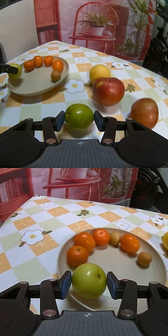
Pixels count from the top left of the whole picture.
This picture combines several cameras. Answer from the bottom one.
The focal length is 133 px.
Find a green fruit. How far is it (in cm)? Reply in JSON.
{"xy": [89, 280], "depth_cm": 13.9}
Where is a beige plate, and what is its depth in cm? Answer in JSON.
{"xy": [153, 273], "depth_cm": 22.5}
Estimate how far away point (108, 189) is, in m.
1.037
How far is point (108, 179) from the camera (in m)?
0.969
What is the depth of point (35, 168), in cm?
56.9
